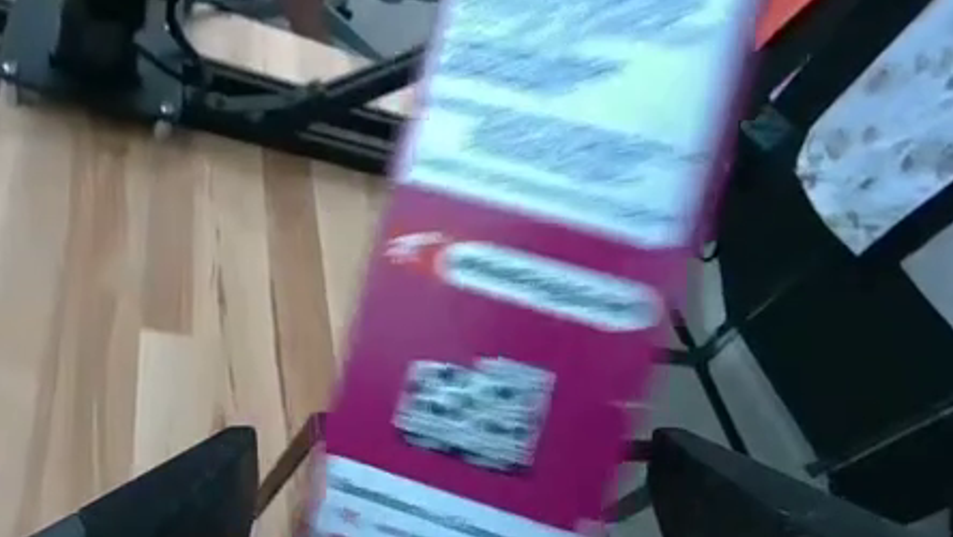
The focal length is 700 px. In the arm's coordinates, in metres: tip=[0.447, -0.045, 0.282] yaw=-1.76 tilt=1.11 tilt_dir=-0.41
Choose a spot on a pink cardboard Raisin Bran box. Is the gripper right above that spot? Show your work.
Pink cardboard Raisin Bran box: pixel (559, 172)
Spot straight below the gripper: (463, 462)
Gap right in the picture ≈ -0.009 m (measured in the arm's xy plane; from this camera angle, the point appears right of the landing spot)
Gap up in the picture ≈ 0.015 m
Picture right, in the arm's axes = (cos(yaw), sin(yaw)) = (cos(-1.76), sin(-1.76)) = (-0.188, -0.982)
Picture up, in the arm's axes = (-sin(yaw), cos(yaw)) = (0.982, -0.188)
Move = gap right * picture right + gap up * picture up = -0.009 * (-0.188, -0.982) + 0.015 * (0.982, -0.188) = (0.016, 0.006) m
New position = tip + move = (0.447, -0.045) + (0.016, 0.006) = (0.463, -0.039) m
Distance to move = sqrt(0.016^2 + 0.006^2) = 0.017 m
Lined up (within 0.02 m)? 0.017 < 0.02, so yes
